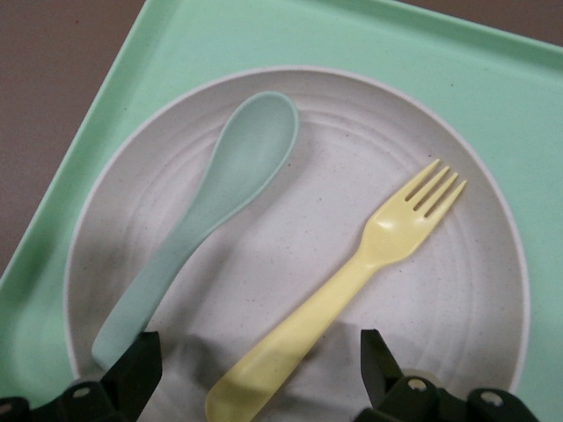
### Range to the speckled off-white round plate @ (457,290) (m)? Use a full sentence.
The speckled off-white round plate @ (457,290) lies at roughly 0.160 metres from the camera.

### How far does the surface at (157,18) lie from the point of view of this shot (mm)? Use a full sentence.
The surface at (157,18) appears at a camera distance of 201 millimetres.

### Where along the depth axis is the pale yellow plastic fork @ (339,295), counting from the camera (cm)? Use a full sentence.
The z-distance from the camera to the pale yellow plastic fork @ (339,295) is 15.9 centimetres.

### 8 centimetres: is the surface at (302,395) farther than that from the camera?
yes

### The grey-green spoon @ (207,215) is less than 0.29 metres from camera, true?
yes

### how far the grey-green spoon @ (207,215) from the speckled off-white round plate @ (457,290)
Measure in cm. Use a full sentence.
The straight-line distance between the grey-green spoon @ (207,215) and the speckled off-white round plate @ (457,290) is 12.4 centimetres.

